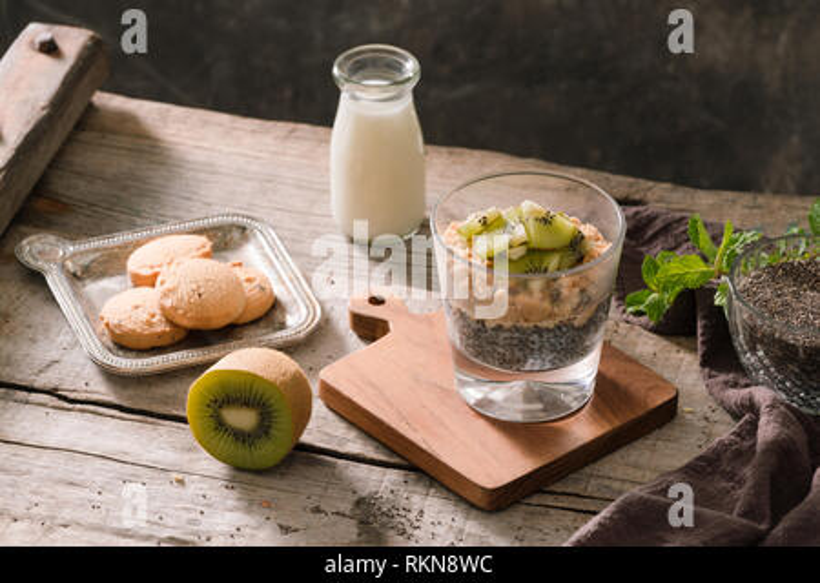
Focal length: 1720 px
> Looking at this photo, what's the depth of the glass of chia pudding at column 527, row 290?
That's 0.760 meters.
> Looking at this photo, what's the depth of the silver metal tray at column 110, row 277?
That's 0.913 meters.
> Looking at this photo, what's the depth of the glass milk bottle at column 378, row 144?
That's 0.926 meters.
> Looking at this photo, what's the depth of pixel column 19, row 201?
That's 0.971 meters.
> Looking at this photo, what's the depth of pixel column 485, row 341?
That's 0.785 meters.
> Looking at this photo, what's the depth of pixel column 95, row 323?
That's 0.881 meters.
